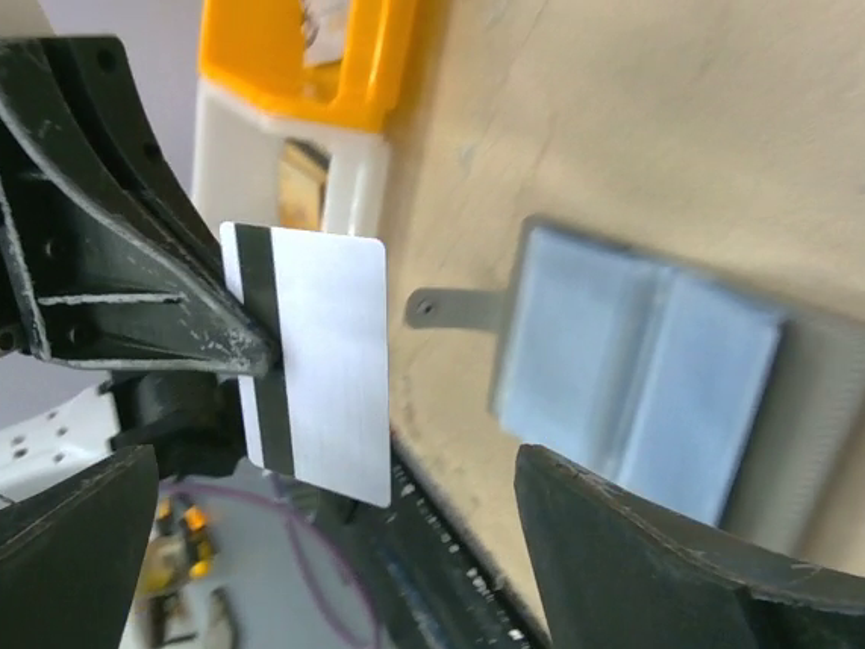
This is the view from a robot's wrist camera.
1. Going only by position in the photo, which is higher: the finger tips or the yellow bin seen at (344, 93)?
the yellow bin seen at (344, 93)
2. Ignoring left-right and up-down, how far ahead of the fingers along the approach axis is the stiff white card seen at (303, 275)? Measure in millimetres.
approximately 57 millimetres
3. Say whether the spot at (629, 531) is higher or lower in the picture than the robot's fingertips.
lower
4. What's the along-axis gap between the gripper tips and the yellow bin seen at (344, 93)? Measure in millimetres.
approximately 269 millimetres
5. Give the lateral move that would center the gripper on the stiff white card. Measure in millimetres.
left 8 millimetres
